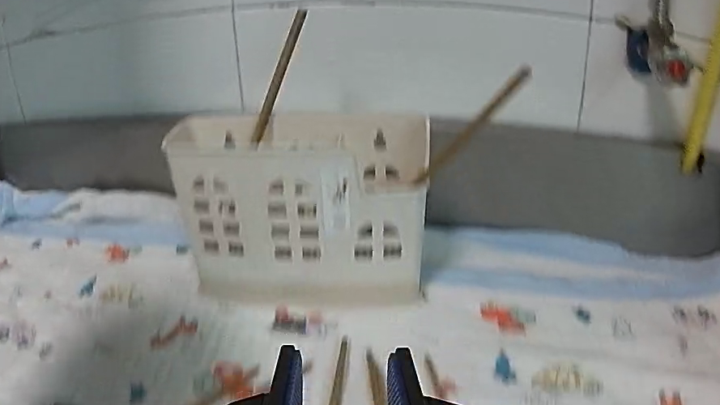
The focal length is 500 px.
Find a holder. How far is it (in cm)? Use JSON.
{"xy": [299, 205], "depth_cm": 35.6}
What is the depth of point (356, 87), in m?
0.46
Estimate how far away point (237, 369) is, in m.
0.35
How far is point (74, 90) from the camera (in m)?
0.52
